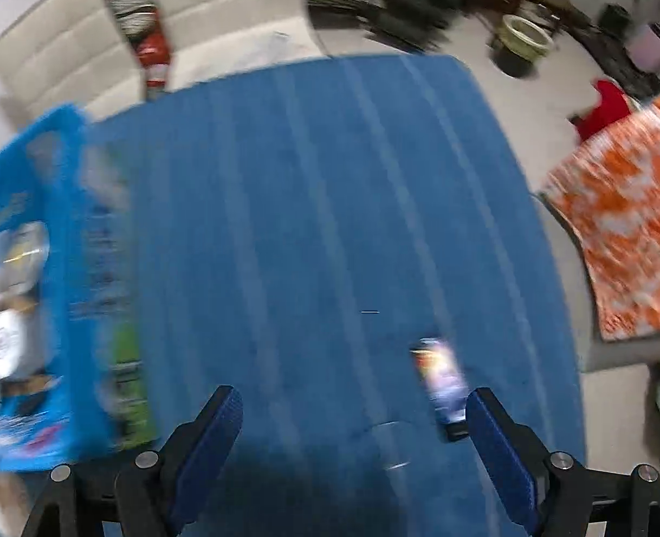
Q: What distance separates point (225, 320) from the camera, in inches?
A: About 9.2 in
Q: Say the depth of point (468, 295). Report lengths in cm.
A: About 23.8 cm
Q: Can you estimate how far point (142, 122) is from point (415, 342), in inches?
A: About 13.3 in
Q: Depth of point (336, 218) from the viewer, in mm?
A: About 255 mm
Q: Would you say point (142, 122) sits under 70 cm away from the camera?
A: Yep
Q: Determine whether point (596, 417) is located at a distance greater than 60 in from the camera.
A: Nope
